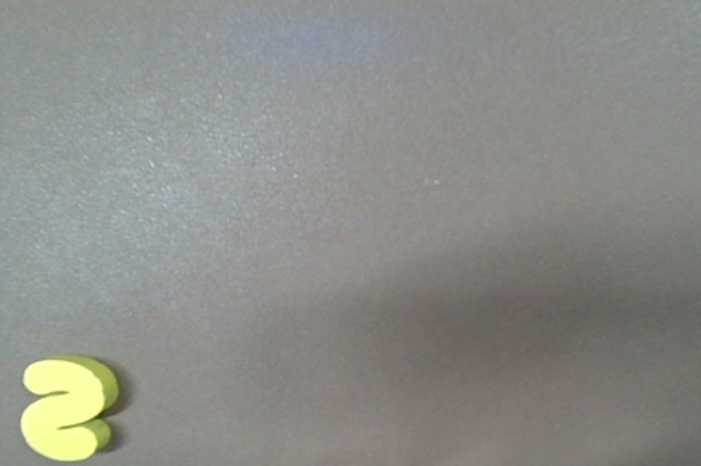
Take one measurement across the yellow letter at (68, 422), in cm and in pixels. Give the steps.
Real size ≈ 2.5 cm
Edge pixels: (66, 461), (73, 356)
Size in pixels = √((73 − 66)² + (461 − 356)²) = 105 px
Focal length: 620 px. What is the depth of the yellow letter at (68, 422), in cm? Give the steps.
Distance = focal length × real size / size in pixels = 620 × 2.5 / 105 = 14.8 cm
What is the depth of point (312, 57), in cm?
14.3
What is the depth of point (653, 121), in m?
0.14
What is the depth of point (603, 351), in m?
0.15
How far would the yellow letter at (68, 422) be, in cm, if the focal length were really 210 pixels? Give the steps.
Distance = focal length × real size / size in pixels = 210 × 2.5 / 105 = 5.0 cm
